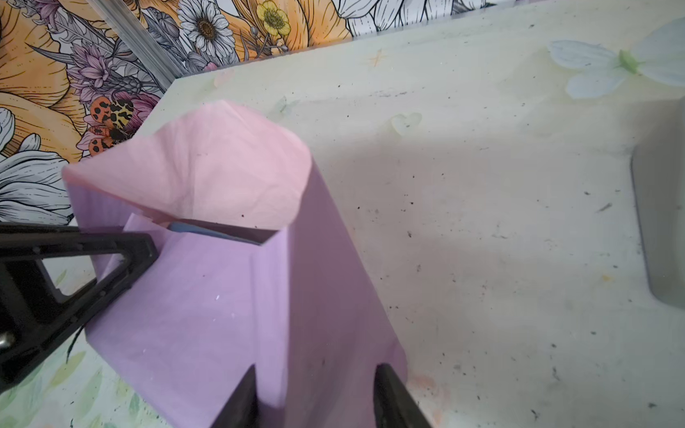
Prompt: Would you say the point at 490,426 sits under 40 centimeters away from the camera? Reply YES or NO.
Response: YES

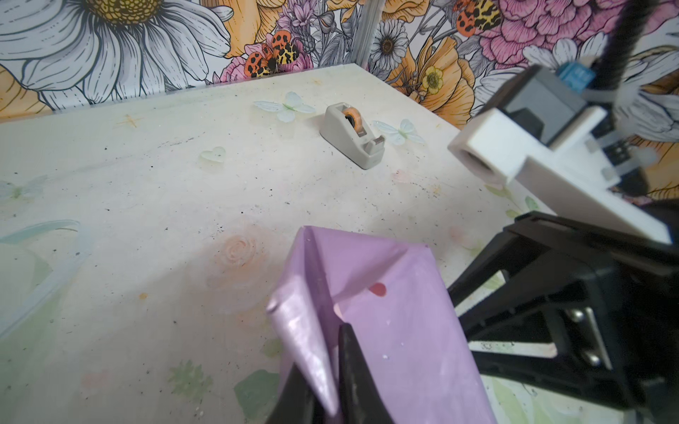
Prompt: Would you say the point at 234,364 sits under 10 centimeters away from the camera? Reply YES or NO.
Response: NO

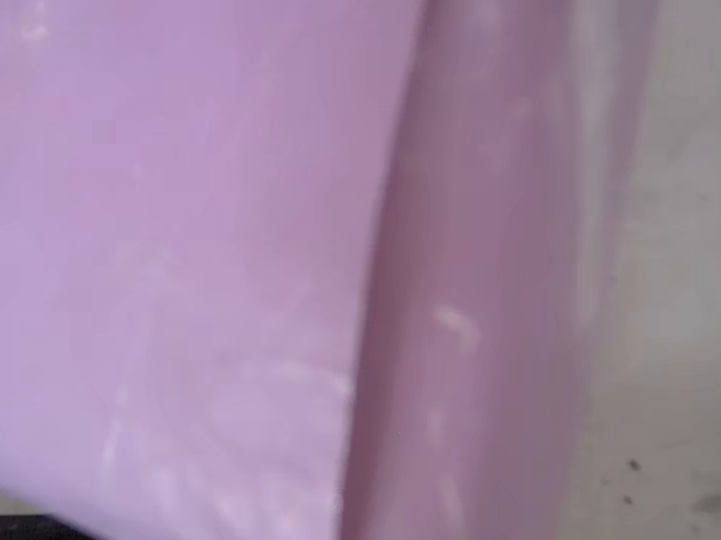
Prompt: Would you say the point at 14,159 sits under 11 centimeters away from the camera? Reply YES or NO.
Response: YES

